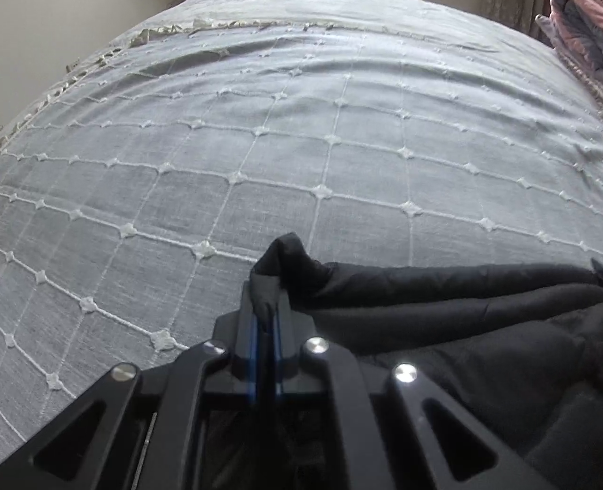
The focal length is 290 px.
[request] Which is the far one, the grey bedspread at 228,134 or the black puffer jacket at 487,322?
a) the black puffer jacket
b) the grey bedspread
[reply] b) the grey bedspread
